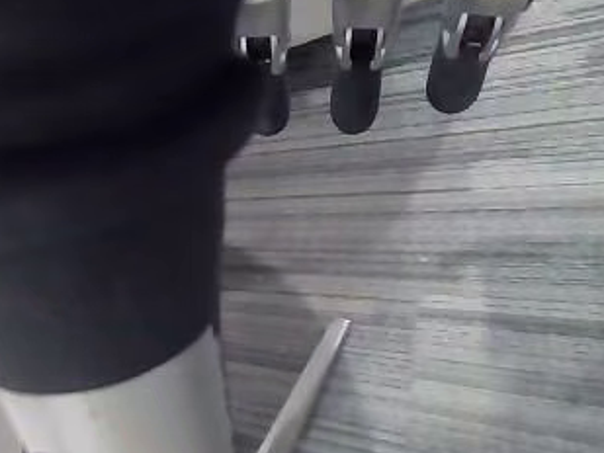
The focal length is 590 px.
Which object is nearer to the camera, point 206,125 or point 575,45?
point 206,125

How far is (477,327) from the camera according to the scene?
24.07 inches

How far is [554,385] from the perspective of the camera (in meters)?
0.566

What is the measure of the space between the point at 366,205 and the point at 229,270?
21.4cm

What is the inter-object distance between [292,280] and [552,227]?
0.300 metres

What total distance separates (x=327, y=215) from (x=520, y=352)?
0.894 ft

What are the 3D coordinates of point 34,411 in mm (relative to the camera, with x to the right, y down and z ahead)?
(-29, 20, 60)

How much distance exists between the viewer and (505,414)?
0.581 m

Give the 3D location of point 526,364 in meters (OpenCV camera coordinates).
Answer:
(0.216, 0.134, 0.581)

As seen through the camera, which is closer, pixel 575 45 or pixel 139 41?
pixel 139 41

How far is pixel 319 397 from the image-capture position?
26.95 inches

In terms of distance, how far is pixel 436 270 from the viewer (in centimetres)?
64.8

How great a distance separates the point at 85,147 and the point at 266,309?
0.715m

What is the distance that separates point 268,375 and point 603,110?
0.461 metres

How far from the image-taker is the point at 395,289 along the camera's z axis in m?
0.666

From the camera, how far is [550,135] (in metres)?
0.618

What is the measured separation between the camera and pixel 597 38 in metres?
0.616

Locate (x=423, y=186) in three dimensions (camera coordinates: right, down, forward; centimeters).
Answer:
(13.3, -4.4, 67.8)

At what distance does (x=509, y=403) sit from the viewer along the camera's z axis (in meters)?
0.581

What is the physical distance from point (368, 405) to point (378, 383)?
0.027 m

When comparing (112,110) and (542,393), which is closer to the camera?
(112,110)
